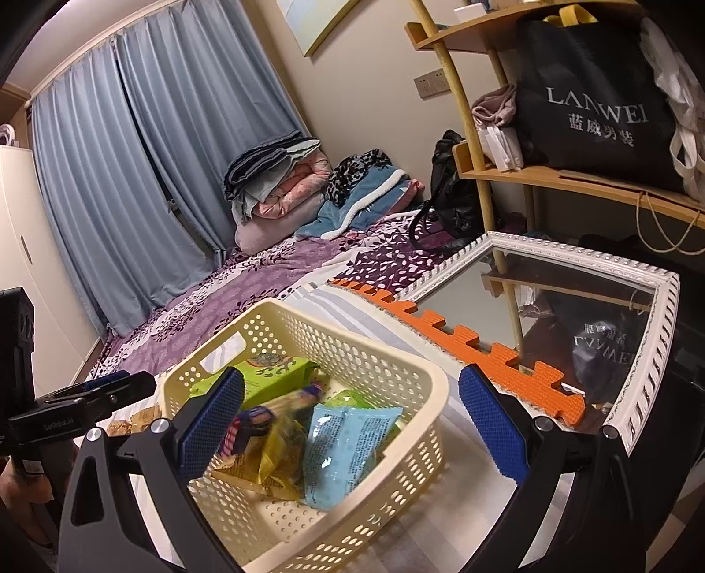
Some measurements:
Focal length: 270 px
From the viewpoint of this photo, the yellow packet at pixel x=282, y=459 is 18.3 cm away.
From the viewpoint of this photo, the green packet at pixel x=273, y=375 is 26.8 cm away.
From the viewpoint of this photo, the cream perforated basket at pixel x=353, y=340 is 21.0 cm away.
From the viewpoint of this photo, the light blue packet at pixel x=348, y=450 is 18.4 cm away.
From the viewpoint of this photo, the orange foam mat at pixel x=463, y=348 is 28.5 cm away.
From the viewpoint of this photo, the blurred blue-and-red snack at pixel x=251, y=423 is 18.7 cm away.
